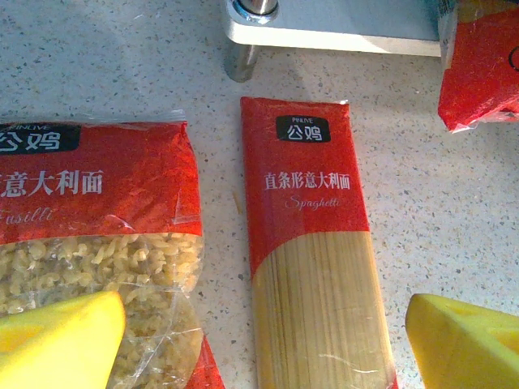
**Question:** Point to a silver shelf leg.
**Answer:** (243, 57)

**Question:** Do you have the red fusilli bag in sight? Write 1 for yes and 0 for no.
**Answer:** 1

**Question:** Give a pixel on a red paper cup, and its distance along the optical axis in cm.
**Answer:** Not visible.

